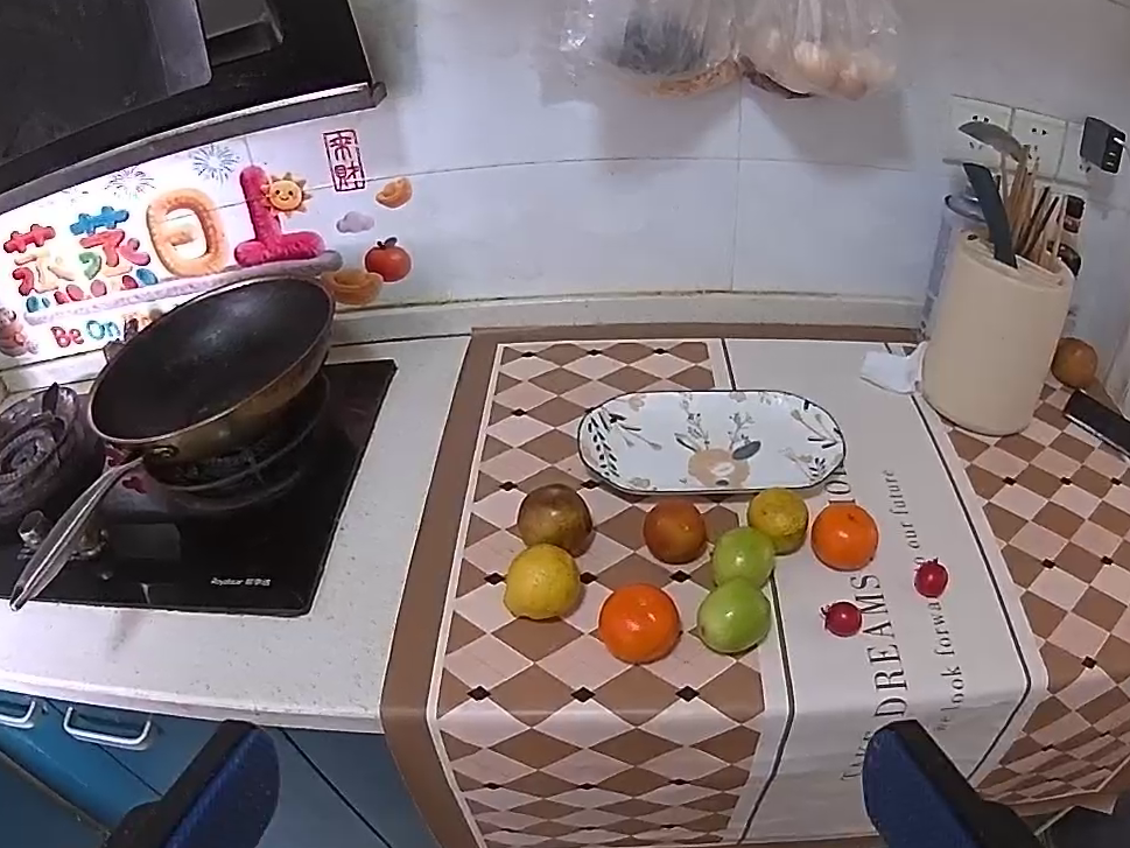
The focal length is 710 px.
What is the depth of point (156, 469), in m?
0.661
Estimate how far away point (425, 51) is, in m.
0.658
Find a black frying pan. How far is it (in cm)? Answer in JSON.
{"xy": [211, 372], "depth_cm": 78.2}
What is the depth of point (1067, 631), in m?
0.539
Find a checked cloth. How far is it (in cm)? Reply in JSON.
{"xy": [596, 751], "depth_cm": 55.9}
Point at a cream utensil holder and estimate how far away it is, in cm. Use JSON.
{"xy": [994, 341], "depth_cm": 65.3}
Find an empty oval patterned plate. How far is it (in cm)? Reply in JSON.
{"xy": [710, 442], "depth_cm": 73.7}
